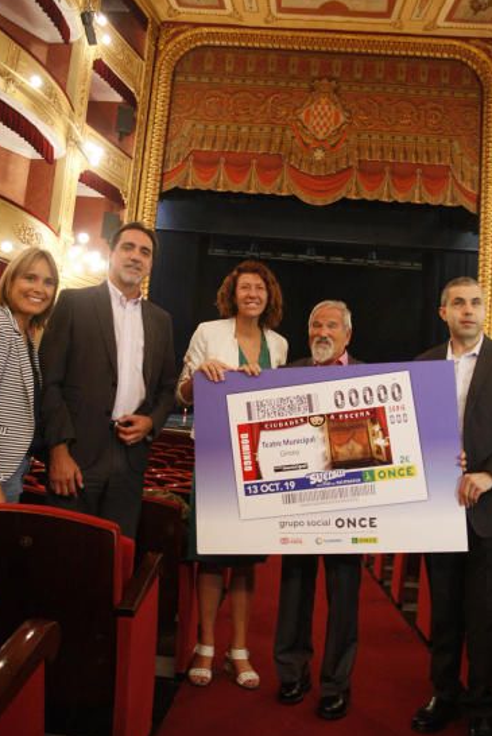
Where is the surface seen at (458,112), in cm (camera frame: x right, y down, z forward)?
(354, -425, 1006)

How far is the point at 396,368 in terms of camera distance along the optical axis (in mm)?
1981

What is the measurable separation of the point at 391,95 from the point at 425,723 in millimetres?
10017

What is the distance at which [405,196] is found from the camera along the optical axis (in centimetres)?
1000

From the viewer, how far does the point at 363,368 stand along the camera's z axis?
200 centimetres

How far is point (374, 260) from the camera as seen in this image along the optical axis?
41.6ft

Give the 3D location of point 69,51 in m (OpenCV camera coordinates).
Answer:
(-2.49, -4.47, 8.74)

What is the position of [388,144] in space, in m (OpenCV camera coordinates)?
(2.34, -3.66, 9.98)

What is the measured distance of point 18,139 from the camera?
8.51 m

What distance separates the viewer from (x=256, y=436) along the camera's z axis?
206 cm

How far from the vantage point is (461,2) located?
943cm

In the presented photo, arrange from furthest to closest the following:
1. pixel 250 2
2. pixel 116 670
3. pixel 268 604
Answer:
pixel 250 2 → pixel 268 604 → pixel 116 670

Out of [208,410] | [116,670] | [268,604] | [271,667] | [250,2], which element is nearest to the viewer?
[116,670]

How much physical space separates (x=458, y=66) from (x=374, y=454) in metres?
10.4

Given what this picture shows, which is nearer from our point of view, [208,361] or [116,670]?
[116,670]

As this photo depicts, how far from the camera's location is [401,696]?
232cm

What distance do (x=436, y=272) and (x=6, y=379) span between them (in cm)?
1119

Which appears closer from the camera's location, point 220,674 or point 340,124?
point 220,674

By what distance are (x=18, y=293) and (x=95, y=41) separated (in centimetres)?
753

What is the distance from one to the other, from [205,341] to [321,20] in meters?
9.70

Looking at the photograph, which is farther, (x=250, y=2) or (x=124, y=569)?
(x=250, y=2)

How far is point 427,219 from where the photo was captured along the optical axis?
11426 mm

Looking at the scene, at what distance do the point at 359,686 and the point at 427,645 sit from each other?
62 centimetres
